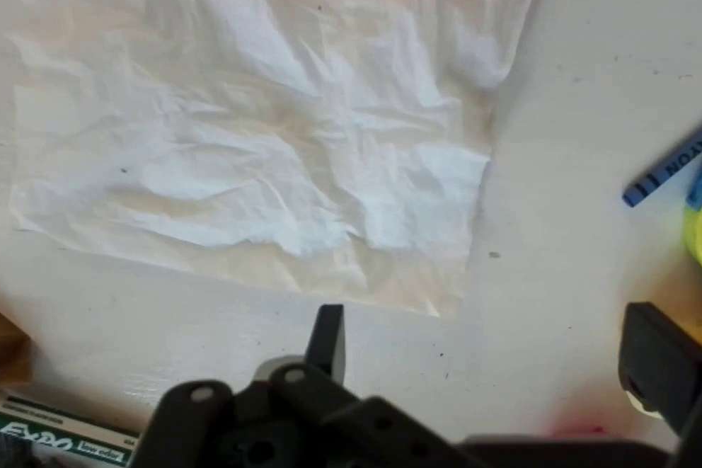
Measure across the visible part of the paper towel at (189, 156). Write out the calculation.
Physical size ≈ 20.6 cm
Opposite edges: (18, 156), (490, 156)
Size in pixels = 490 - 18 = 472 px
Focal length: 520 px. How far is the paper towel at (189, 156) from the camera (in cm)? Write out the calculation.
Depth = focal length * physical size / size in pixels = 520 * 20.6 / 472 = 22.7 cm
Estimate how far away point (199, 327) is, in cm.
26.7
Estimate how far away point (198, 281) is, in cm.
25.6
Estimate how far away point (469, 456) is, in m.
0.082
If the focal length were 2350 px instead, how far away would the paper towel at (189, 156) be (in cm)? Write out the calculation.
Depth = focal length * physical size / size in pixels = 2350 * 20.6 / 472 = 102.6 cm
